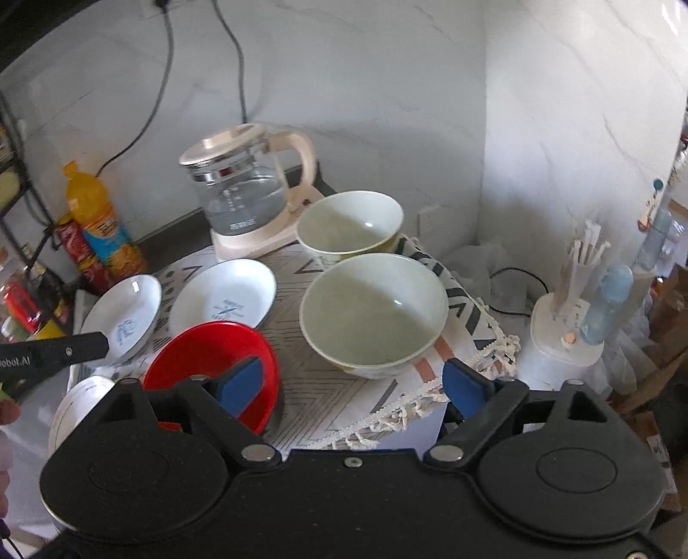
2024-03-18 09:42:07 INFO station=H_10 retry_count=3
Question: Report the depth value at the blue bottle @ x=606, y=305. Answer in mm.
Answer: 502

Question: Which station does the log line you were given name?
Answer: H_10

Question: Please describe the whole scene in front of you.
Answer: A patterned cloth with a tasseled edge covers a surface in a corner with pale marbled walls, and it holds bowls, plates and a glass kettle with a cream handle. Drink containers and a dark rack are on the left, while a holder of thin sticks, bottles and cardboard are on the right. My black gripper with blue pads reaches in from the bottom.

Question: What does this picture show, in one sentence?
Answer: It shows a black gripper in front of a cloth-covered surface with bowls, plates and a glass kettle on it.

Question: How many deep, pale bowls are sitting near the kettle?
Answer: Two bowls

